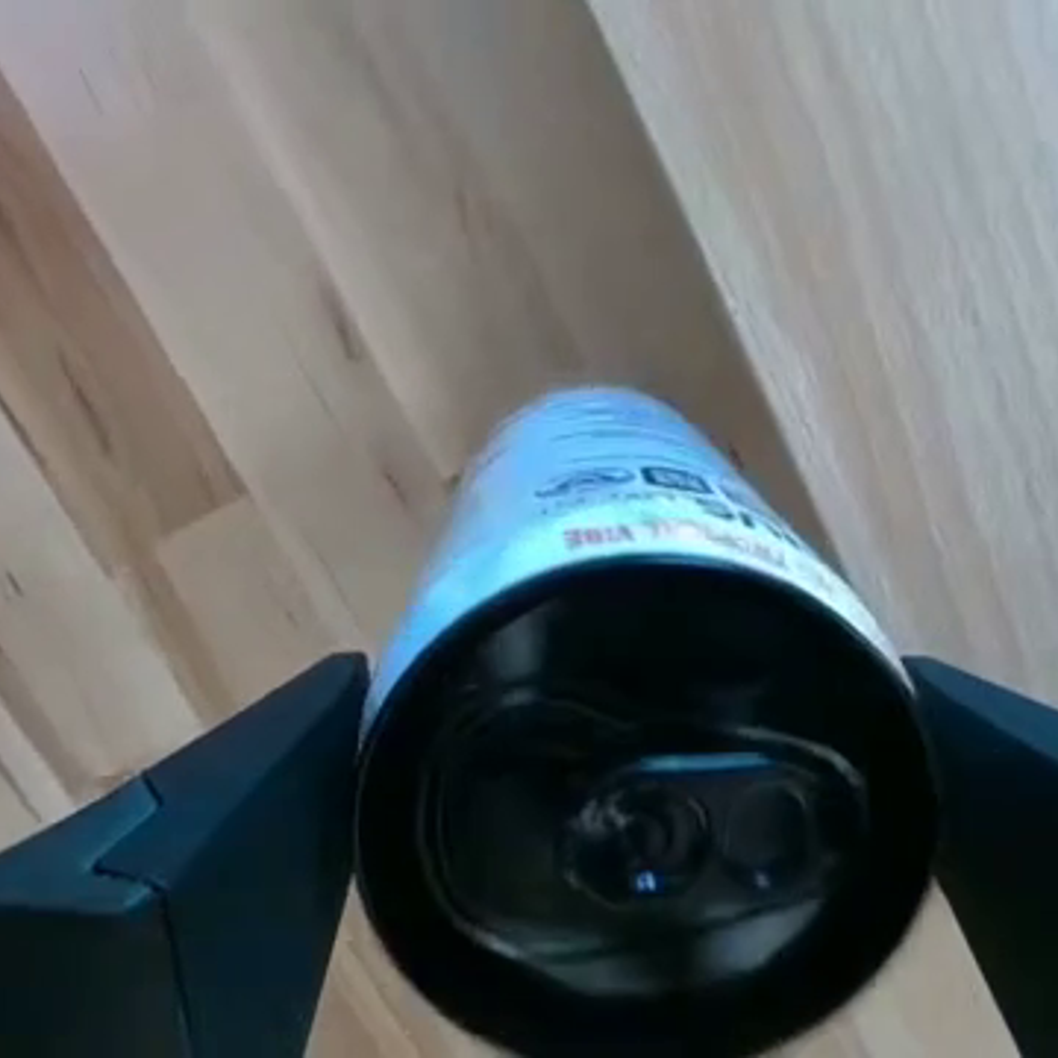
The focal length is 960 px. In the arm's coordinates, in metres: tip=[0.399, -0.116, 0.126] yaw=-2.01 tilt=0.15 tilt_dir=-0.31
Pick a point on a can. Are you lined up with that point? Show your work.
Can: at (648, 806)
Spot straight below the gripper: (656, 693)
Offset right in the image ≈ -0.002 m
Offset up in the image ≈ -0.001 m
Image right, in the arm's axes = (cos(yaw), sin(yaw)) = (cos(-2.01), sin(-2.01)) = (-0.425, -0.905)
Image up, in the arm's axes = (-sin(yaw), cos(yaw)) = (0.905, -0.425)
Move = offset right × image right + offset up × image up = -0.002 × (-0.425, -0.905) + (-0.001) × (0.905, -0.425) = (0.000, 0.002) m
New position = tip + move = (0.399, -0.116) + (0.000, 0.002) = (0.399, -0.114) m
Length of the move = √(0.000² + 0.002²) = 0.002 m
Lined up (within 0.02 m)? 0.002 < 0.02, so yes
